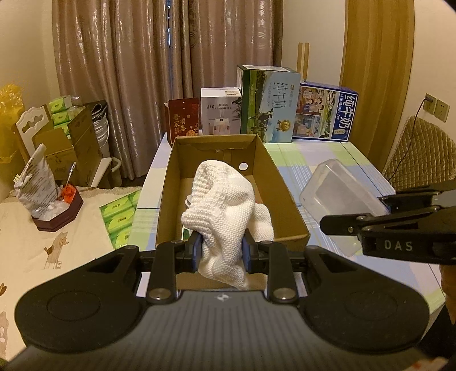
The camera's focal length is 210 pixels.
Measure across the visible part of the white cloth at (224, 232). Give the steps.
Actual size: about 7.7 cm
Endpoints: (209, 278), (244, 177)
Apparent size = sqrt((244 - 209)^2 + (278 - 177)^2) = 107 px
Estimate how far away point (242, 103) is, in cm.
66.5
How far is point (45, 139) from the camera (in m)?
0.80
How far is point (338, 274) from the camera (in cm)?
6.5
